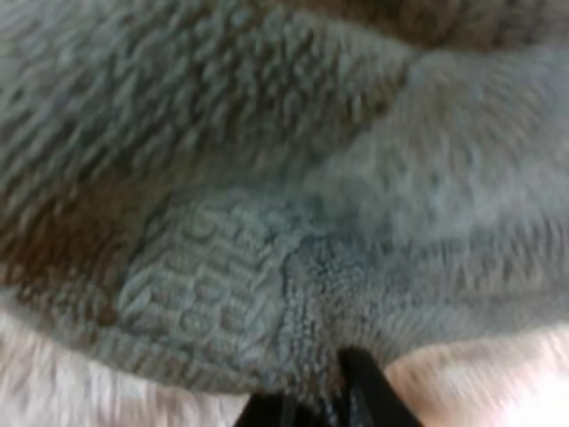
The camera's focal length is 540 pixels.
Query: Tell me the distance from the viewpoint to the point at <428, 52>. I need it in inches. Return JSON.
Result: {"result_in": 4.2}
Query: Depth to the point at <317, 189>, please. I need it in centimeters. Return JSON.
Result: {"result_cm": 10.6}
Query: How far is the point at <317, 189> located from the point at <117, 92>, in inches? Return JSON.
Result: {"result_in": 1.6}
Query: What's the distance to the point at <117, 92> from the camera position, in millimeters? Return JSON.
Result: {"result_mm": 87}
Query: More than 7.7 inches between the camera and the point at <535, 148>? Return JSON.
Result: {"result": false}
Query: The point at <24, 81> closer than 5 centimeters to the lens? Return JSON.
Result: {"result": false}
